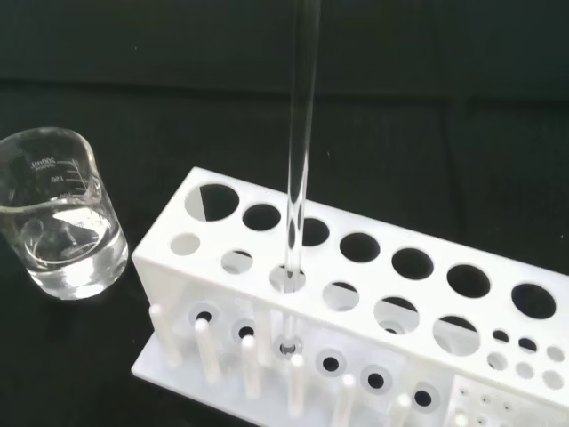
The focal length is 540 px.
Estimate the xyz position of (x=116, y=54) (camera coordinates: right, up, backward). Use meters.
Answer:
(-0.168, 0.157, -0.539)

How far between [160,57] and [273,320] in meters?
0.323

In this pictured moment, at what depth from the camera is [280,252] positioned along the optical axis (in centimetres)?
28.6

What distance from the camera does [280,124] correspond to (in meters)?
0.476

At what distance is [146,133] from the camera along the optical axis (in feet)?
1.536

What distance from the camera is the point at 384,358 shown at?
1.100 ft

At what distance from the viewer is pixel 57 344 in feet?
1.135

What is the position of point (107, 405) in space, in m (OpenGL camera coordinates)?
(-0.106, -0.112, -0.322)

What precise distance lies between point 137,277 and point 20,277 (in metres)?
0.080

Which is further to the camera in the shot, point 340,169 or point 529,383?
point 340,169

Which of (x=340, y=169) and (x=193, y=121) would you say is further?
(x=193, y=121)

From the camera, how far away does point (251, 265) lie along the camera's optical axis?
0.966 feet

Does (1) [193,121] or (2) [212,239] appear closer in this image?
(2) [212,239]

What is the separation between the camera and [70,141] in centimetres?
33.4

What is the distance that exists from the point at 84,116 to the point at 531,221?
0.379 m

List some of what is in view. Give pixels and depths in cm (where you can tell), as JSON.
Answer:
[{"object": "beaker", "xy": [62, 213]}, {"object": "rack", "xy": [356, 302]}, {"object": "rod", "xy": [301, 143], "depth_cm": 21.4}]

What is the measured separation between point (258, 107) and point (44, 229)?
9.30 inches

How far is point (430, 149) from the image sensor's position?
456mm
